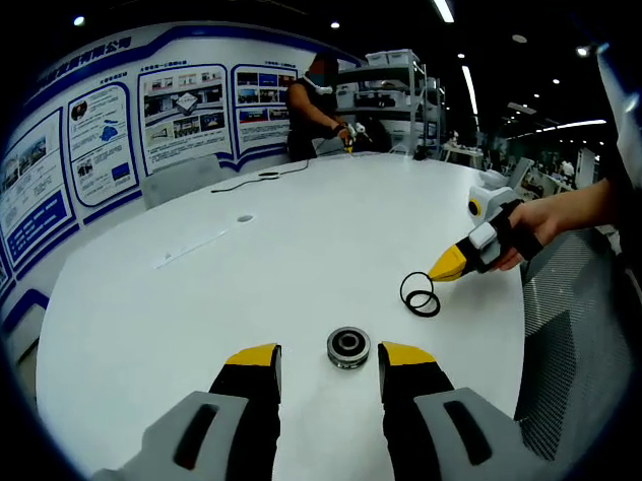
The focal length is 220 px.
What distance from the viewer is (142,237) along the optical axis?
0.475m

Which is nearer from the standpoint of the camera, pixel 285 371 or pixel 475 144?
pixel 285 371

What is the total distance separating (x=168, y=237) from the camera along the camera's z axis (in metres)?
0.457

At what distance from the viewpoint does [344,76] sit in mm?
2168

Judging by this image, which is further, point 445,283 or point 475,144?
point 475,144

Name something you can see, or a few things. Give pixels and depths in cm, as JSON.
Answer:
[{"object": "person", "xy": [312, 104], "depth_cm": 139.2}]

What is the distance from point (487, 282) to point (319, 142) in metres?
1.460

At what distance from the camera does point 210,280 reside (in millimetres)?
309

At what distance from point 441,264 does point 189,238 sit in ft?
1.652

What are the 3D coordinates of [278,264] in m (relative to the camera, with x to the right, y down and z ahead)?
(-0.068, 0.038, 0.342)

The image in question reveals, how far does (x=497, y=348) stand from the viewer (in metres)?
0.161

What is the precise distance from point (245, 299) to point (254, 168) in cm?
236.8

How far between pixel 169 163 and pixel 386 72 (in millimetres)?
2550

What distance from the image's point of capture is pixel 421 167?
1.097 m

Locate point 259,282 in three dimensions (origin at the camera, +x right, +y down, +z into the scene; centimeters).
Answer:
(-9.1, 6.2, 30.3)

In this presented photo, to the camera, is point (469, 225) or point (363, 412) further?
point (469, 225)

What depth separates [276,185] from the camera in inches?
31.58

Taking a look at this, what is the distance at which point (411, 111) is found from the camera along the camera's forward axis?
6.014ft
